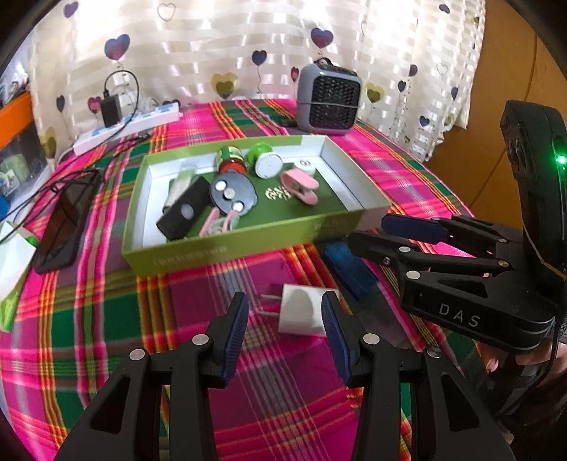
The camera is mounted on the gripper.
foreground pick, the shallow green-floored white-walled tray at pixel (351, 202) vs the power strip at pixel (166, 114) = shallow green-floored white-walled tray
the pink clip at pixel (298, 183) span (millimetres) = 44
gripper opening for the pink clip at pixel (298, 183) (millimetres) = 26
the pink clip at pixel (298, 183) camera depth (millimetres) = 216
